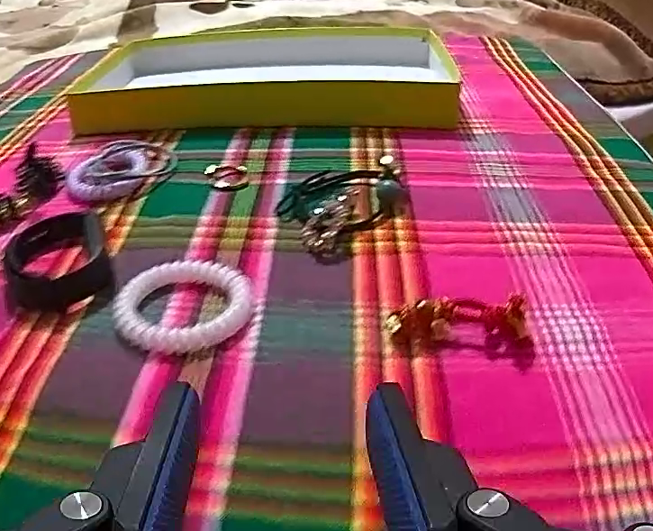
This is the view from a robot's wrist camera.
Can you tell how far point column 486, row 349 is from the camera in mm? Reply in plain English.
Answer:
In this image, the depth of point column 486, row 349 is roughly 202 millimetres.
Could you estimate how far point column 163, row 366 is from the camera in mm? Reply in plain English.
Answer:
Point column 163, row 366 sits 195 millimetres from the camera.
Please report the distance between the lens and point column 400, row 155. (Unit: mm) Reply in plain English.
Answer:
The picture puts point column 400, row 155 at a depth of 329 millimetres.
What's the depth of point column 187, row 204 in this frame in mm? Reply in plain English.
Answer:
The range from the camera to point column 187, row 204 is 289 millimetres.
I'd like the distance from the camera to point column 17, row 477. (Unit: mm) Reply in plain English.
Answer:
The camera's distance to point column 17, row 477 comes out to 152 millimetres.
